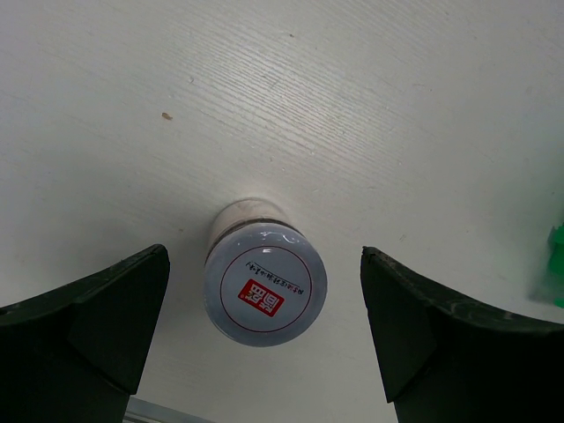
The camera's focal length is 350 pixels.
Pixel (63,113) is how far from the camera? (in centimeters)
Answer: about 22.4 cm
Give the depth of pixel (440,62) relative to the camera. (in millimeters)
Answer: about 255 mm
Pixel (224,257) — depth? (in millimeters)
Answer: about 161 mm
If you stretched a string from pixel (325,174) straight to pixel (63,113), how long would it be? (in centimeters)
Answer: about 18.3 cm
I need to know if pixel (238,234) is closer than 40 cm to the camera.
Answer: yes
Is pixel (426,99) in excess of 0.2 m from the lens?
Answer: yes
